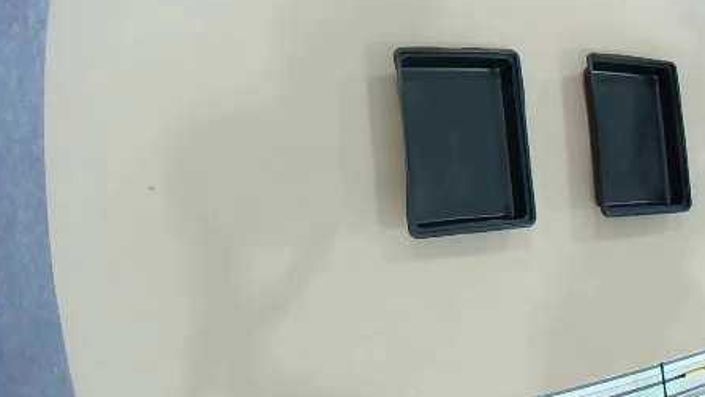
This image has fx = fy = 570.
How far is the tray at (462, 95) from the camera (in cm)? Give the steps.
Real size ≈ 12.7 cm
Edges: (405, 143), (525, 132)
Size in pixels = √((525 − 405)² + (143 − 132)²) = 121 px
Distance from the camera = focal length × real size / size in pixels = 570 × 12.7 / 121 = 59.8 cm
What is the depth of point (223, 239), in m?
0.521
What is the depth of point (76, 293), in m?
0.475
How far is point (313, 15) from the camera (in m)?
0.538
